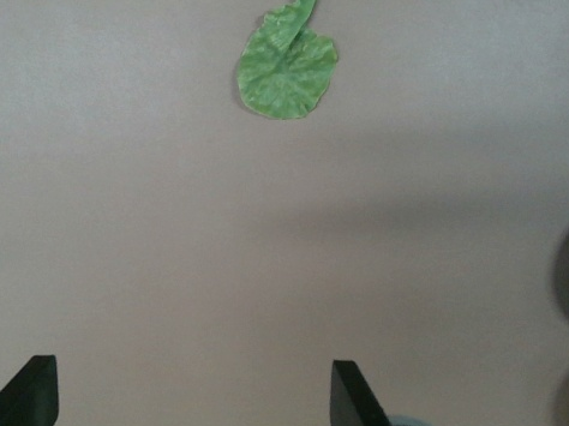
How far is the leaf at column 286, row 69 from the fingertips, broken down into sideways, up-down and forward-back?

0.080 meters to the right, 0.186 meters up and 0.382 meters forward

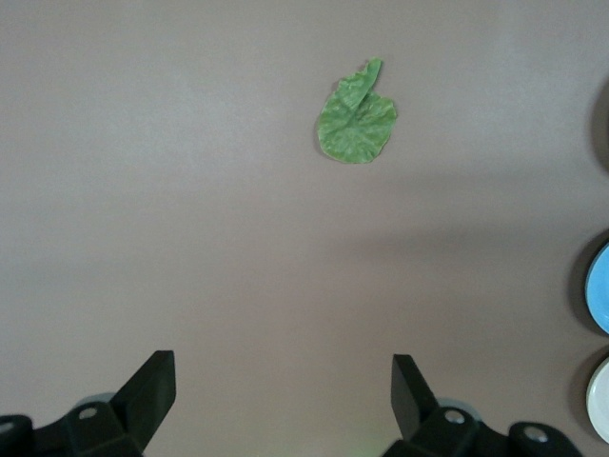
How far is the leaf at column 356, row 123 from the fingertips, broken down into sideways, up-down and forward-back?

0.080 meters to the right, 0.187 meters up and 0.385 meters forward

